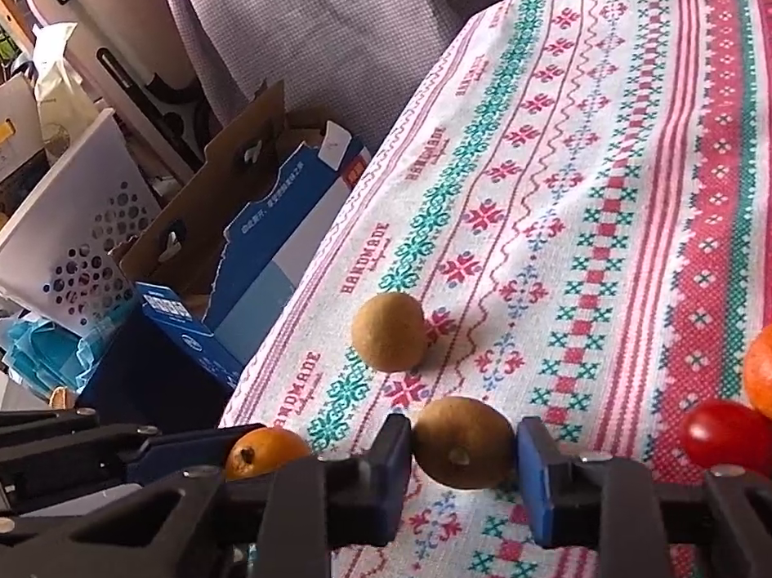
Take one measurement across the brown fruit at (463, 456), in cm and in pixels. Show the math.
Physical size ≈ 2.3 cm
Edge pixels: (462, 396), (465, 490)
Size in pixels = sqrt((465 - 462)^2 + (490 - 396)^2) = 94 px
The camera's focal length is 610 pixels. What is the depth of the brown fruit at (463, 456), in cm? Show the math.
Depth = focal length * physical size / size in pixels = 610 * 2.3 / 94 = 14.9 cm
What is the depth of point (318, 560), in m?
0.066
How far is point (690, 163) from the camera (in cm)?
22.8
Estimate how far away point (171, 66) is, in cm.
66.0
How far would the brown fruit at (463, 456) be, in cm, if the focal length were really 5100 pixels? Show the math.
Depth = focal length * physical size / size in pixels = 5100 * 2.3 / 94 = 124.8 cm
